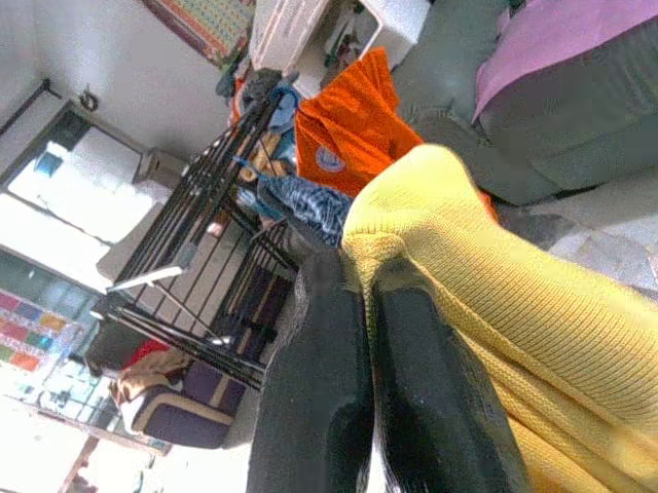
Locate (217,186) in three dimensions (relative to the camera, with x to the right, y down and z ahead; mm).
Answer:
(-259, -133, 949)

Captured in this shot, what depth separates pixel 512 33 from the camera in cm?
98.4

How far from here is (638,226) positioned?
3.035 feet

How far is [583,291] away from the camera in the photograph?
0.09 metres

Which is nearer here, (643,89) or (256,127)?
(643,89)

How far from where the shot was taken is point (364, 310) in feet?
0.24

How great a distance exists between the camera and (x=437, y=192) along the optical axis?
0.11 meters

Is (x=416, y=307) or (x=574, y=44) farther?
(x=574, y=44)

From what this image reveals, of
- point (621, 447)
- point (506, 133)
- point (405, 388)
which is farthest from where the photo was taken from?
point (506, 133)

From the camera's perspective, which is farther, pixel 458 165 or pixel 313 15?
pixel 313 15

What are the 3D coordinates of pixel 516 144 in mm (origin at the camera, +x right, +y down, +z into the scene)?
(430, -233, 961)

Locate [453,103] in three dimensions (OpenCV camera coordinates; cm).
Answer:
(28.2, -32.5, 95.1)

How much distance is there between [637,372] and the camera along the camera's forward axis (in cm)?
8.5

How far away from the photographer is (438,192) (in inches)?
4.18

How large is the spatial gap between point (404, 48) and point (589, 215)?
0.65m

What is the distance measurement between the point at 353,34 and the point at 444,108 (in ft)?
1.56

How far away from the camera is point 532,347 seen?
0.301 feet

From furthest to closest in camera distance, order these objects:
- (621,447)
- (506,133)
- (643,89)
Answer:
(506,133) > (643,89) > (621,447)

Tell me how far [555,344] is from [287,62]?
4.345 ft

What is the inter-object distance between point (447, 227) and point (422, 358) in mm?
44

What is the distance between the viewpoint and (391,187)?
0.10 meters

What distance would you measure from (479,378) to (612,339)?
4.3 cm

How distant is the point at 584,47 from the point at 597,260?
47.5 cm
